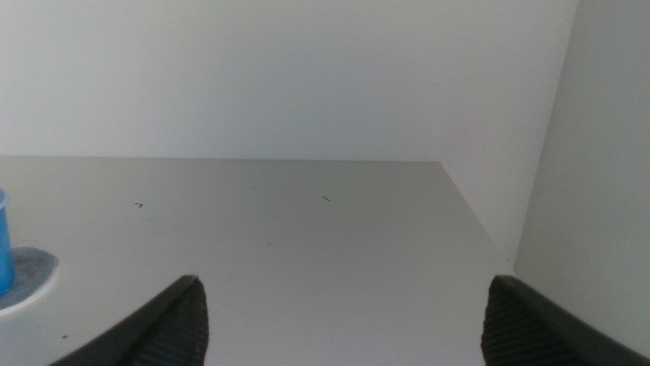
how much further forward from the fingertips to the cup
[A] 51 millimetres [B] 24 millimetres [C] 232 millimetres [D] 108 millimetres
C
In which direction and by how much should the end effector translate sideways to align with the cup?
[A] 267 millimetres left [B] 267 millimetres right
A
